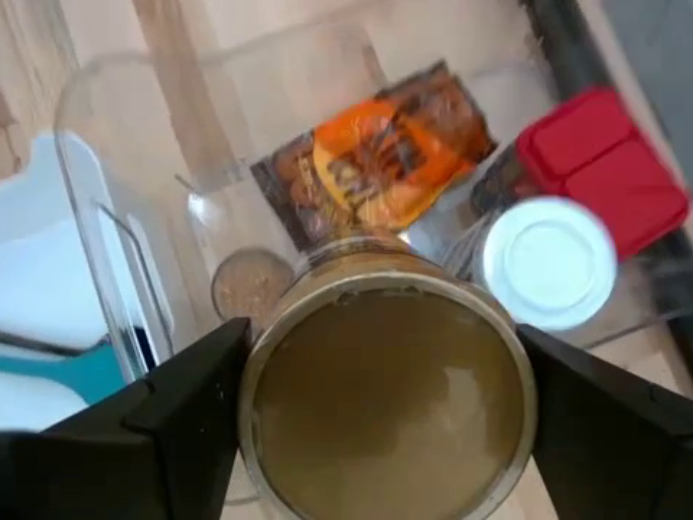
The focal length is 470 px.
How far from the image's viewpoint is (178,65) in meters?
0.291

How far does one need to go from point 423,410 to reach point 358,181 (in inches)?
7.62

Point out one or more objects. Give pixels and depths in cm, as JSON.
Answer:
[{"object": "small jar", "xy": [249, 282], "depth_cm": 20.9}, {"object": "gold-toned lid", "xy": [380, 390], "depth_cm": 8.8}, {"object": "red-capped container", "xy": [599, 165], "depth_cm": 18.9}, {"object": "white round lid", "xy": [547, 263], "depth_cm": 15.7}, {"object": "orange foil packet", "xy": [373, 159], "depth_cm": 26.6}]

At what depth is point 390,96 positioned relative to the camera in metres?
0.264

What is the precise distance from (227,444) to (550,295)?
0.116 m

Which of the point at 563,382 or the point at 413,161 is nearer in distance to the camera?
the point at 563,382

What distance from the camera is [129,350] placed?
0.166 m

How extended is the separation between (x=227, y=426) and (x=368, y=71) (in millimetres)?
254

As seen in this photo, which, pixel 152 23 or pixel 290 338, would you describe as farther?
pixel 152 23

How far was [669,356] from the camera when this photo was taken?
0.259 meters

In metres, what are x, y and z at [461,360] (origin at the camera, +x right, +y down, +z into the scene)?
(0.022, 0.019, 0.088)

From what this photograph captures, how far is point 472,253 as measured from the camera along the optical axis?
172 mm

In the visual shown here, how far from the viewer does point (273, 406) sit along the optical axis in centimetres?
8.6

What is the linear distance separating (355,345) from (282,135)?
22.0cm

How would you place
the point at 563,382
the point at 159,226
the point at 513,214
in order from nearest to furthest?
the point at 563,382 < the point at 513,214 < the point at 159,226

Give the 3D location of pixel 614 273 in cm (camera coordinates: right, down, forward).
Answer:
(8.9, 0.5, 15.6)

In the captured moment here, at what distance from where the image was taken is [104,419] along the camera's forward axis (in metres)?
0.061

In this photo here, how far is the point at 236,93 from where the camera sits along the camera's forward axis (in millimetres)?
287
